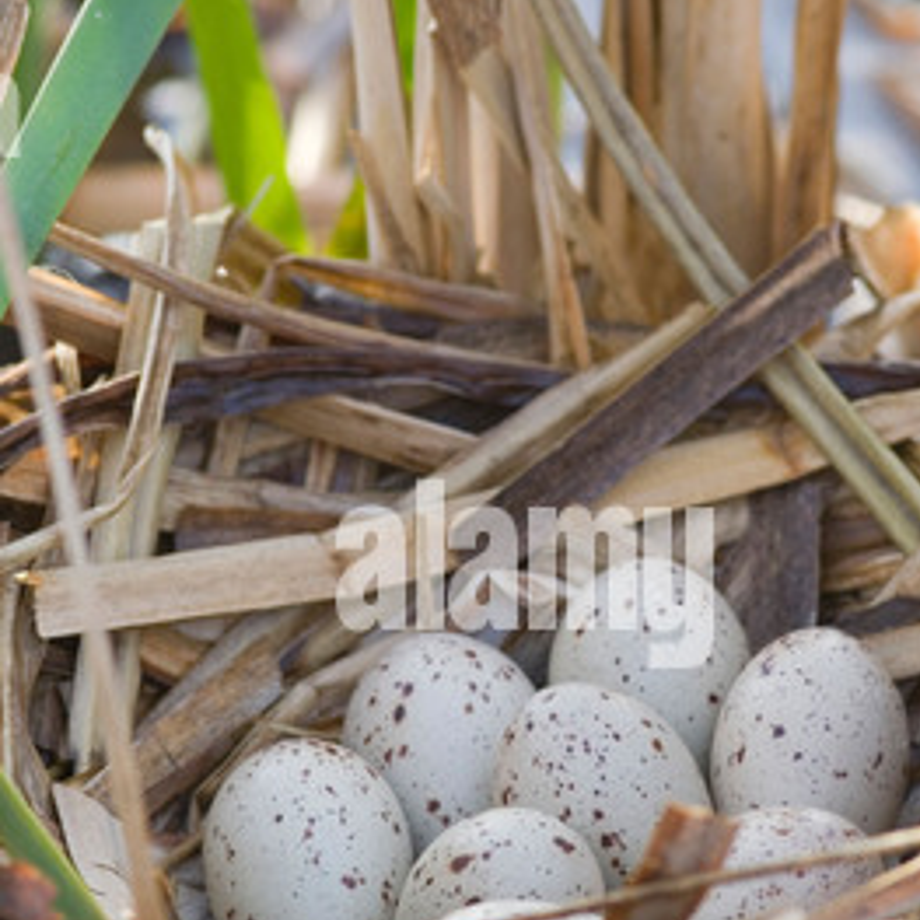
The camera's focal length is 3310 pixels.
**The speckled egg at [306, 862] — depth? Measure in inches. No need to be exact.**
24 inches from the camera.

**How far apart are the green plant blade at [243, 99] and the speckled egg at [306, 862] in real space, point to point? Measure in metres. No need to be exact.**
It's about 0.22 metres.

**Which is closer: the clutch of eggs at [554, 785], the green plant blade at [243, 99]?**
The clutch of eggs, it seems.

